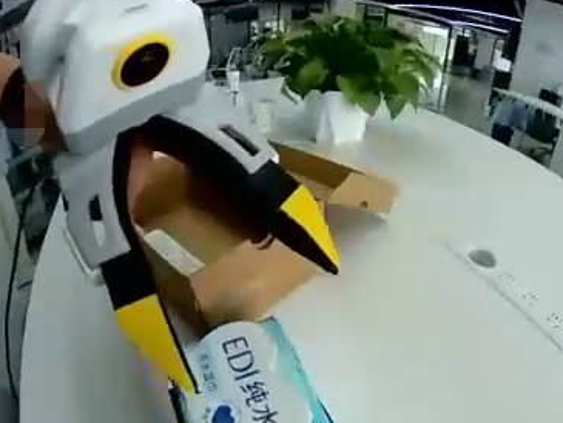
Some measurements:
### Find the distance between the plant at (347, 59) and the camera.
About 59.3 centimeters

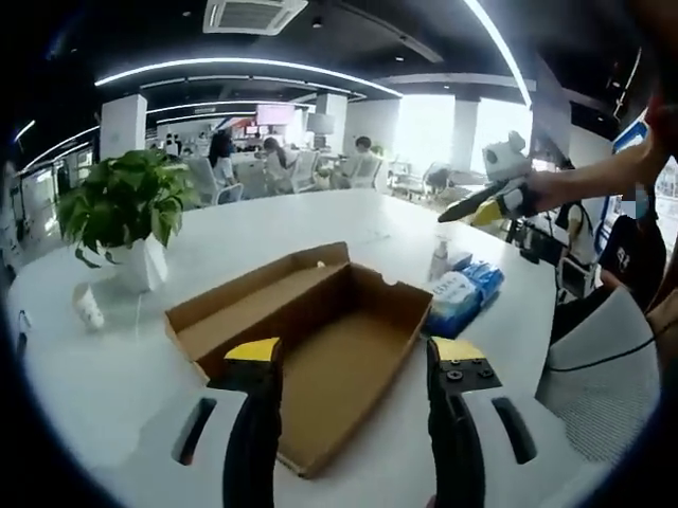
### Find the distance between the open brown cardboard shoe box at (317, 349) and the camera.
About 30.3 centimeters

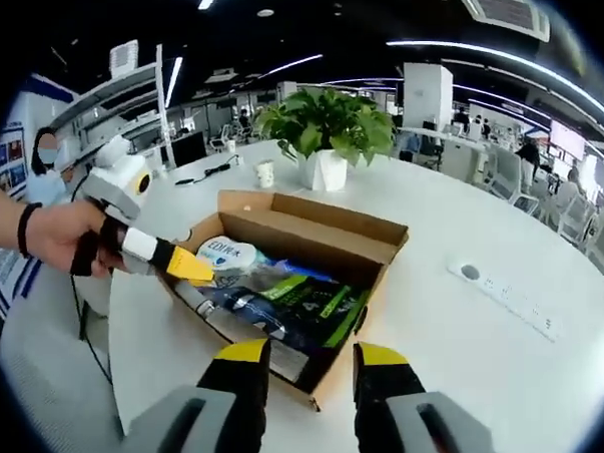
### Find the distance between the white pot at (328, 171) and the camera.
About 57.1 centimeters

